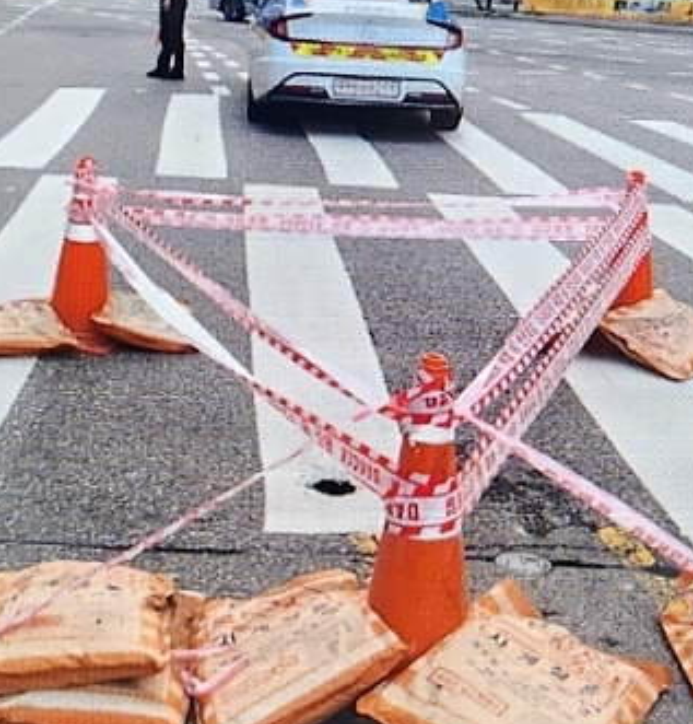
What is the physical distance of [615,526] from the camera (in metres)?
3.59

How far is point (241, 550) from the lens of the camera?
3.33 meters

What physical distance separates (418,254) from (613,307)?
1.66 metres

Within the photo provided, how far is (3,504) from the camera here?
3.54m

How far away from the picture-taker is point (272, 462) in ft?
12.8

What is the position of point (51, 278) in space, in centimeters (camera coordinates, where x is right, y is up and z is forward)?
(-149, 42, 574)

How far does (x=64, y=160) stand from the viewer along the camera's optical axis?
8.68 meters

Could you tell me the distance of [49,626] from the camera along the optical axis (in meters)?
2.61

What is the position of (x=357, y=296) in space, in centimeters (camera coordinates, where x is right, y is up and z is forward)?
(6, 34, 580)

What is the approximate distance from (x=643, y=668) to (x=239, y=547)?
1.18m

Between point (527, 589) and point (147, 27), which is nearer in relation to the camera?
point (527, 589)

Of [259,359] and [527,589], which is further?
[259,359]

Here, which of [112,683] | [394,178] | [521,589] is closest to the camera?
[112,683]

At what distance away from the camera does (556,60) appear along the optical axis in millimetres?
21516

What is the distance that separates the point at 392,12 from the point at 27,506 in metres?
7.72

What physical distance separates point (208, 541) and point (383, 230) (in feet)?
5.76

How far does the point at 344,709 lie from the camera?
265cm

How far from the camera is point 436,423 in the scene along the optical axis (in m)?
2.68

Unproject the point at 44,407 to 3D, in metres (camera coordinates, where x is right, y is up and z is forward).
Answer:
(-1.12, -0.16, 4.27)

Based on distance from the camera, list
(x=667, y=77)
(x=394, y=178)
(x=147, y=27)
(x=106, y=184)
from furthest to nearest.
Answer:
(x=147, y=27) > (x=667, y=77) > (x=394, y=178) > (x=106, y=184)

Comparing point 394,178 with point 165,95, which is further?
point 165,95

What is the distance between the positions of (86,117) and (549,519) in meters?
8.45

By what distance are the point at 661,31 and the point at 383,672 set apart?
3482 centimetres
